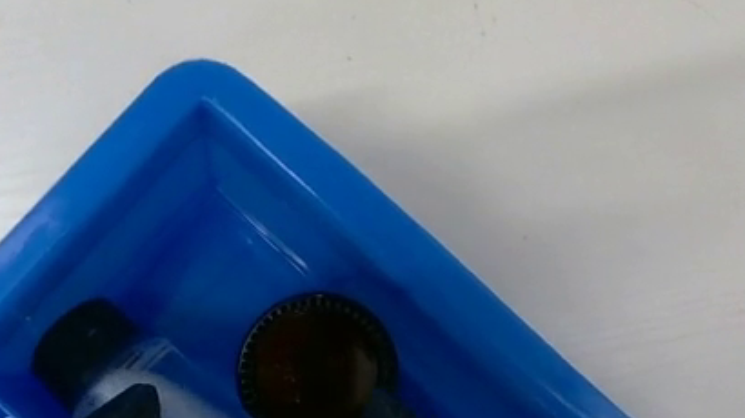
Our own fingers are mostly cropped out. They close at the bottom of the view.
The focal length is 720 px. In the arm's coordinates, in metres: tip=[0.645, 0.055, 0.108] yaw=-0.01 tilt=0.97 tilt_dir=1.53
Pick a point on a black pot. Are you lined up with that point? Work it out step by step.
Black pot: at (315, 366)
Where the gripper would land, going straight down: (258, 398)
Gap right in the picture ≈ 0.016 m
Gap up in the picture ≈ 0.009 m
Picture right, in the arm's axes = (cos(yaw), sin(yaw)) = (cos(-0.01), sin(-0.01)) = (1.000, -0.010)
Picture up, in the arm's axes = (-sin(yaw), cos(yaw)) = (0.010, 1.000)
Move = gap right × picture right + gap up × picture up = 0.016 × (1.000, -0.010) + 0.009 × (0.010, 1.000) = (0.016, 0.009) m
Target = tip + move = (0.645, 0.055) + (0.016, 0.009) = (0.661, 0.064) m
Distance to move = √(0.016² + 0.009²) = 0.018 m
Lined up (within 0.02 m)? 0.018 < 0.02, so yes
